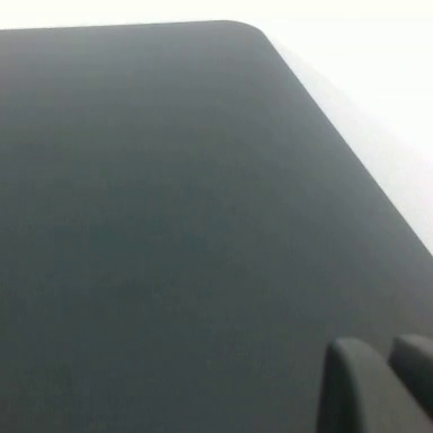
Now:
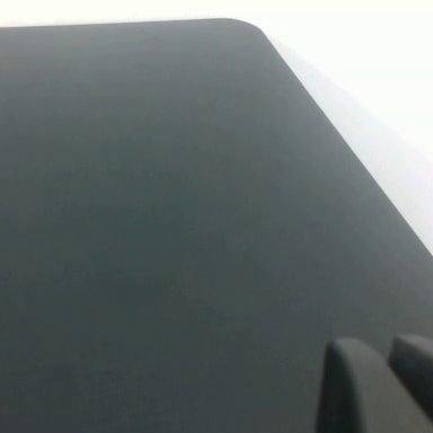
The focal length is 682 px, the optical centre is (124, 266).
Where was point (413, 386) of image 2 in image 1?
on the gripper
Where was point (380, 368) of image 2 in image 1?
on the gripper
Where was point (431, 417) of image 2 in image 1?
on the gripper
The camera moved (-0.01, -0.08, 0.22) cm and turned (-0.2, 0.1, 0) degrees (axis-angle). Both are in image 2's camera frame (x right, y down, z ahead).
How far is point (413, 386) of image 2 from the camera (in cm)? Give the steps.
Match in image 1: it moves with the camera, so can't triangulate
Depth by eye ≈ 9.8 cm
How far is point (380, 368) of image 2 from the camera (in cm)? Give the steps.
Match in image 1: it moves with the camera, so can't triangulate
Depth by eye ≈ 10.3 cm
